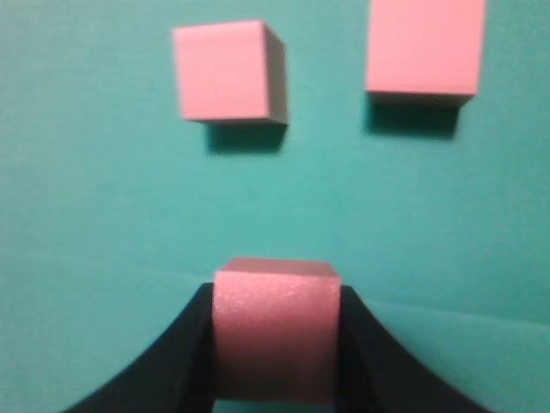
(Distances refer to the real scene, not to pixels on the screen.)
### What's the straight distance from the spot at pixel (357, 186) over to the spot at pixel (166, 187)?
around 3.2in

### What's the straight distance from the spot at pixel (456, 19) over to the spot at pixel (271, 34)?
around 2.2in

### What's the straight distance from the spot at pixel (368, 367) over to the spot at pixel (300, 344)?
around 0.8in

